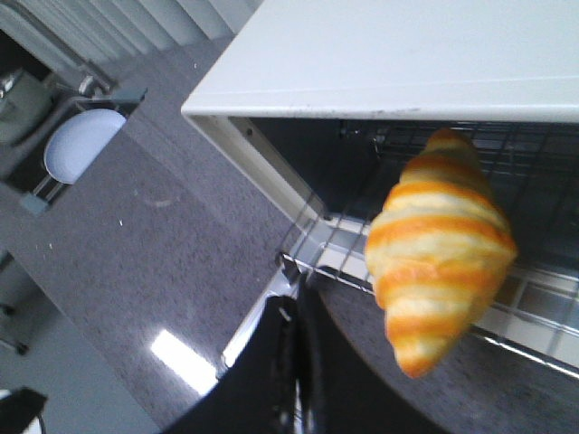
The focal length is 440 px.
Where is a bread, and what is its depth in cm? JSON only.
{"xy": [441, 249], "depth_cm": 21.5}
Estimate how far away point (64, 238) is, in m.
0.78
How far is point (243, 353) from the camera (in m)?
0.08
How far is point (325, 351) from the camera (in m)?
0.08
